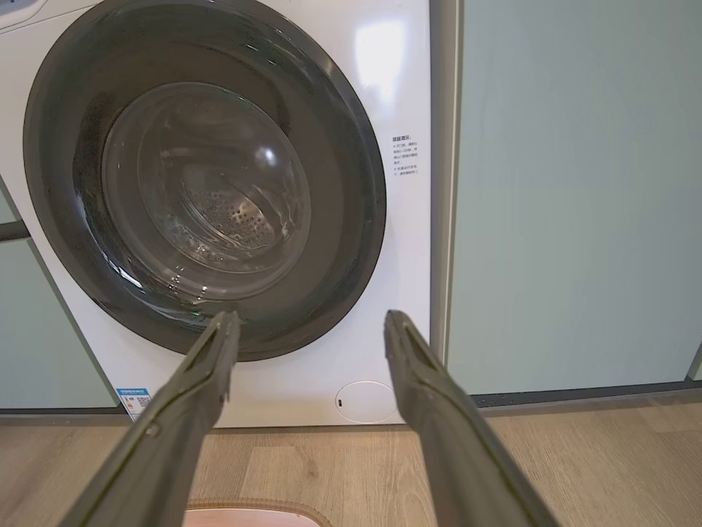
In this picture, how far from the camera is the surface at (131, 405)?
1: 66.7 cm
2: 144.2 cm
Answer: 1
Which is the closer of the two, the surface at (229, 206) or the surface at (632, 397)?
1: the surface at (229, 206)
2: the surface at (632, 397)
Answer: 1
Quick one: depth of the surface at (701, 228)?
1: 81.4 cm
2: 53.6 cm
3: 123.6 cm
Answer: 2
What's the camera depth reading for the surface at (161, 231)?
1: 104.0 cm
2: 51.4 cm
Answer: 2
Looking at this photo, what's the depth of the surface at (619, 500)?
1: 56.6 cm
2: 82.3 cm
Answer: 1
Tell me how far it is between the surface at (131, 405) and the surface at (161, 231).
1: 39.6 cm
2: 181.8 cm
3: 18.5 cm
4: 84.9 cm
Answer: 1
